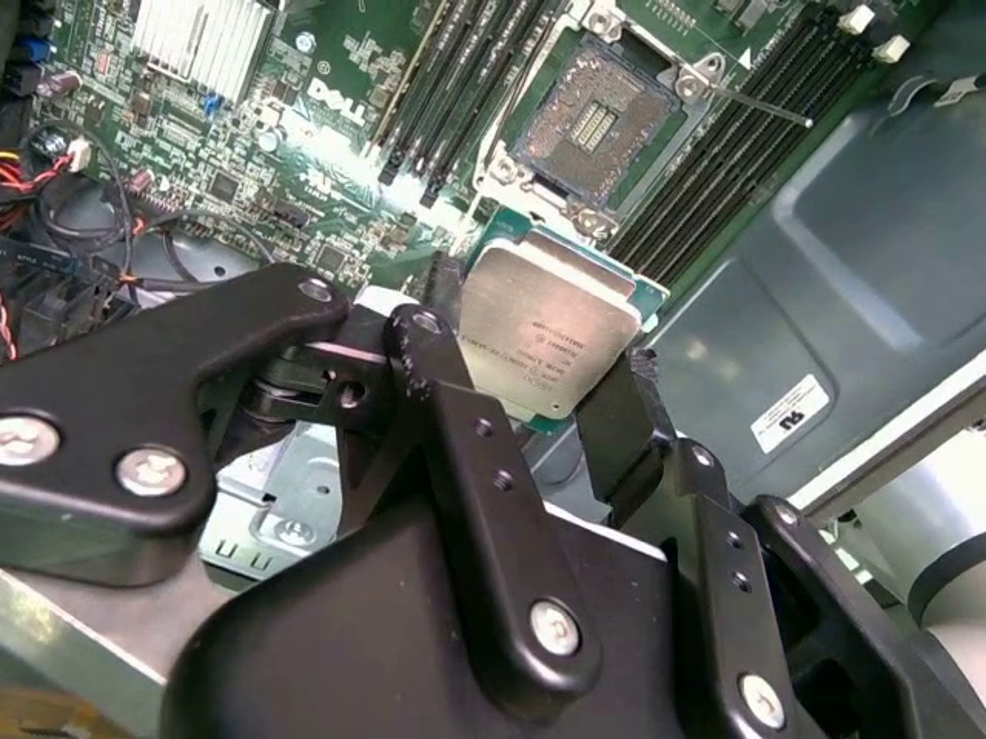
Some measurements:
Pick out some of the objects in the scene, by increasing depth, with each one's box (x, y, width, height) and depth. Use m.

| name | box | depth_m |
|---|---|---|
| black RAM slot | [422, 0, 125, 208] | 0.243 |
| silver heatsink | [132, 0, 141, 103] | 0.244 |
| black RAM slot | [414, 0, 102, 174] | 0.246 |
| black RAM slot | [610, 5, 216, 255] | 0.247 |
| black RAM slot | [373, 0, 92, 145] | 0.248 |
| black RAM slot | [629, 43, 217, 228] | 0.256 |
| black RAM slot | [379, 0, 102, 183] | 0.259 |
| green motherboard | [37, 0, 894, 291] | 0.273 |

